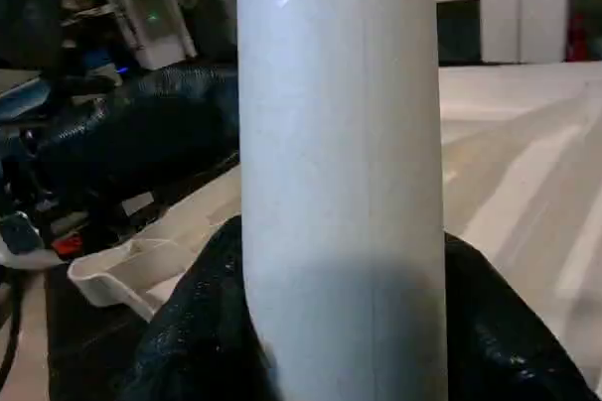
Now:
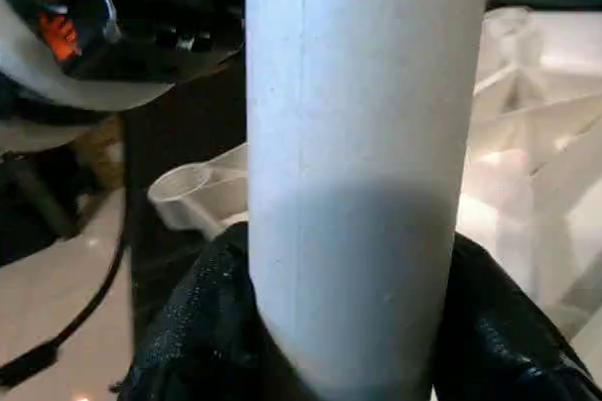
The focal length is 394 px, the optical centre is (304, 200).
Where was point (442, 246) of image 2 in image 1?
on the gripper
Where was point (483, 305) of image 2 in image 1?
on the gripper
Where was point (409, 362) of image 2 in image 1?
on the gripper
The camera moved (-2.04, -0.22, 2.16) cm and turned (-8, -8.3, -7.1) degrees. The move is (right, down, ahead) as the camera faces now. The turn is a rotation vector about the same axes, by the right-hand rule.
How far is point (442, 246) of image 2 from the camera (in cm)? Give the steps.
Same point in image 1: it moves with the camera, so can't triangulate
Estimated depth ≈ 7.2 cm
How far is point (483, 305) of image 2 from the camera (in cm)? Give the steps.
Same point in image 1: it moves with the camera, so can't triangulate
Estimated depth ≈ 7.3 cm
